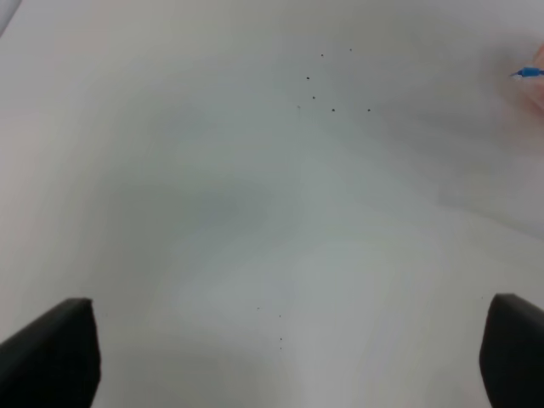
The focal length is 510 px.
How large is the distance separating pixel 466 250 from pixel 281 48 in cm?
27.0

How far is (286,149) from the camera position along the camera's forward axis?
447 mm

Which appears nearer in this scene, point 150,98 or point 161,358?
point 161,358

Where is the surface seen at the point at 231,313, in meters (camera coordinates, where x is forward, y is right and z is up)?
(0.360, -0.031, -0.074)

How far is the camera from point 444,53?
1.712 ft

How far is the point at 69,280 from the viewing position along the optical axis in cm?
37.3

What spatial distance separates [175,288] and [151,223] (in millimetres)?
60

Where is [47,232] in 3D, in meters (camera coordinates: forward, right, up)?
(0.396, -0.175, -0.019)

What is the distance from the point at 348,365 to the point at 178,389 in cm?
11.0

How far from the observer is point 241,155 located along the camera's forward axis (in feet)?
1.45

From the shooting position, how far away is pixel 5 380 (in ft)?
0.28

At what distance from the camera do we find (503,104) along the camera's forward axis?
48.3 centimetres

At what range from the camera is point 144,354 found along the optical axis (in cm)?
34.1

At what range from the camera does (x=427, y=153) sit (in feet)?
1.47

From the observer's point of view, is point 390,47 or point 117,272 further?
point 390,47

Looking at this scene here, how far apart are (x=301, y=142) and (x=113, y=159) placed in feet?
0.53

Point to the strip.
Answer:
(529,74)
